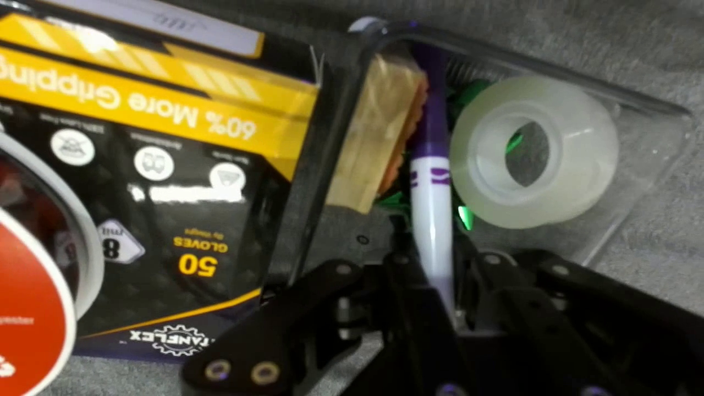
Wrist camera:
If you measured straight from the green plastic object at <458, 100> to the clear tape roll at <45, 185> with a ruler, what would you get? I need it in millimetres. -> 146
